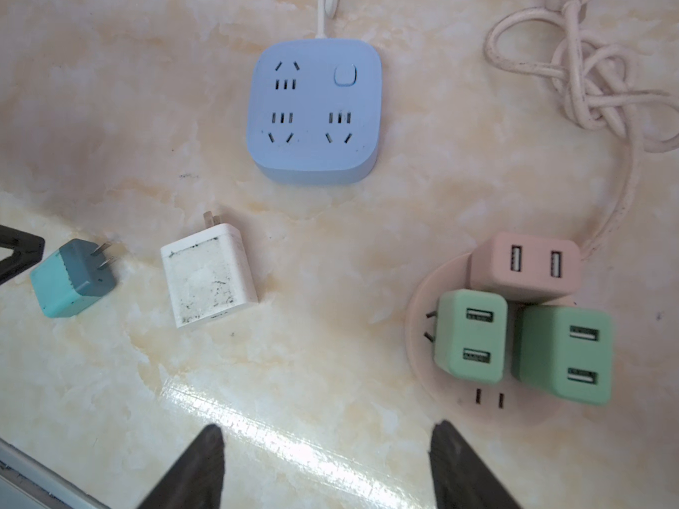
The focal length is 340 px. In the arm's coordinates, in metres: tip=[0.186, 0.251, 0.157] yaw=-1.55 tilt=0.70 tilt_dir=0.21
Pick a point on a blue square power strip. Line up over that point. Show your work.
Blue square power strip: pixel (318, 79)
Going straight down, the gripper lands at: (356, 379)
Offset right in the picture ≈ -0.024 m
Offset up in the picture ≈ 0.200 m
Picture right, in the arm's axes = (cos(yaw), sin(yaw)) = (cos(-1.55), sin(-1.55)) = (0.021, -1.000)
Picture up, in the arm's axes = (-sin(yaw), cos(yaw)) = (1.000, 0.021)
Move = offset right × picture right + offset up × picture up = -0.024 × (0.021, -1.000) + 0.200 × (1.000, 0.021) = (0.199, 0.028) m
Goal = tip + move = (0.186, 0.251) + (0.199, 0.028) = (0.385, 0.279) m
Length of the move = √(0.199² + 0.028²) = 0.201 m
Lined up already (within 0.02 m)? 0.201 ≥ 0.02, so no
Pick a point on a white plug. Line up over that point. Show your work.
White plug: pixel (205, 261)
Going straight down, the gripper lands at: (356, 379)
Offset right in the picture ≈ -0.102 m
Offset up in the picture ≈ 0.074 m
Picture right, in the arm's axes = (cos(yaw), sin(yaw)) = (cos(-1.55), sin(-1.55)) = (0.021, -1.000)
Picture up, in the arm's axes = (-sin(yaw), cos(yaw)) = (1.000, 0.021)
Move = offset right × picture right + offset up × picture up = -0.102 × (0.021, -1.000) + 0.074 × (1.000, 0.021) = (0.072, 0.104) m
Goal = tip + move = (0.186, 0.251) + (0.072, 0.104) = (0.258, 0.355) m
Length of the move = √(0.072² + 0.104²) = 0.126 m
Lined up already (within 0.02 m)? 0.126 ≥ 0.02, so no
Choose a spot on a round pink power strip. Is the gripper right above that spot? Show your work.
Round pink power strip: pixel (508, 403)
Going straight down, the gripper lands at: (356, 379)
Offset right in the picture ≈ 0.090 m
Offset up in the picture ≈ -0.007 m
Picture right, in the arm's axes = (cos(yaw), sin(yaw)) = (cos(-1.55), sin(-1.55)) = (0.021, -1.000)
Picture up, in the arm's axes = (-sin(yaw), cos(yaw)) = (1.000, 0.021)
Move = offset right × picture right + offset up × picture up = 0.090 × (0.021, -1.000) + (-0.007) × (1.000, 0.021) = (-0.005, -0.090) m
Goal = tip + move = (0.186, 0.251) + (-0.005, -0.090) = (0.181, 0.161) m
Length of the move = √((-0.005)² + (-0.090)²) = 0.090 m
Lined up (within 0.02 m)? 0.090 ≥ 0.02, so no
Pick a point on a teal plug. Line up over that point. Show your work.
Teal plug: pixel (72, 278)
Going straight down, the gripper lands at: (356, 379)
Offset right in the picture ≈ -0.209 m
Offset up in the picture ≈ 0.064 m
Picture right, in the arm's axes = (cos(yaw), sin(yaw)) = (cos(-1.55), sin(-1.55)) = (0.021, -1.000)
Picture up, in the arm's axes = (-sin(yaw), cos(yaw)) = (1.000, 0.021)
Move = offset right × picture right + offset up × picture up = -0.209 × (0.021, -1.000) + 0.064 × (1.000, 0.021) = (0.060, 0.210) m
Goal = tip + move = (0.186, 0.251) + (0.060, 0.210) = (0.246, 0.461) m
Length of the move = √(0.060² + 0.210²) = 0.218 m
Lined up already (within 0.02 m)? 0.218 ≥ 0.02, so no
